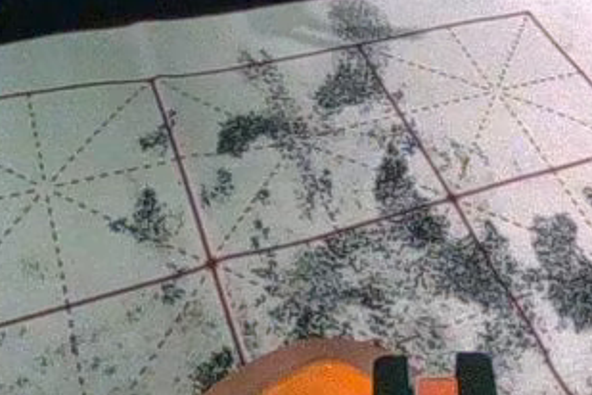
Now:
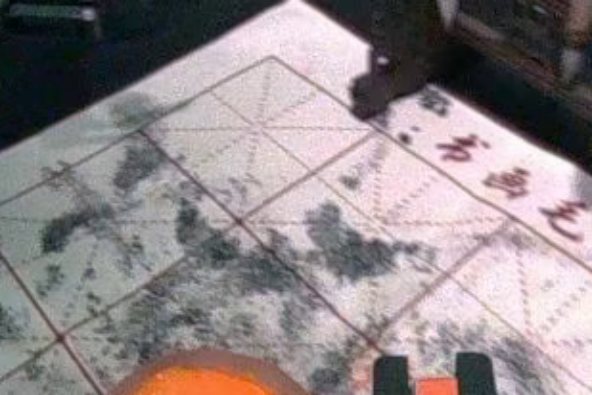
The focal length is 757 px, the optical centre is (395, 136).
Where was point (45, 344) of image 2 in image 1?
[192, 263]
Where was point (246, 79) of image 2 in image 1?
[493, 29]
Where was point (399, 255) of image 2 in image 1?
out of view
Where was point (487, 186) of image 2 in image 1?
out of view
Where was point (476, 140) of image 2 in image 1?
out of view
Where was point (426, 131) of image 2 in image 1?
out of view
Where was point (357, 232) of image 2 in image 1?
out of view
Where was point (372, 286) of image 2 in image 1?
out of view
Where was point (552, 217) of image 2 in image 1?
out of view
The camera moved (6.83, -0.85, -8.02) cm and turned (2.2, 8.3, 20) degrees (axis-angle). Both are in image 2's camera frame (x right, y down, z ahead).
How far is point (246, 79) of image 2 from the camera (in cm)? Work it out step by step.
In image 1: (493, 29)
Lens distortion: small
Without the rotation = (493, 29) rotated by (-2.2, -8.3, -20) degrees = (348, 51)
Parallax in x = 348 - 246 = 102 px
Pixels from centre = 348 - 395 = -47 px
Depth = (focal length × move right - pixels from centre × move ahead) / parallax = (757 × 6.83 - (-47) × (-8.02)) / 102 = (5170.31 - 376.94) / 102 = 4793.37 / 102 = 47.0 cm
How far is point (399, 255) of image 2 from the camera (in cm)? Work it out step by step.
In image 1: out of view, so can't triangulate
Depth ≈ 36.9 cm
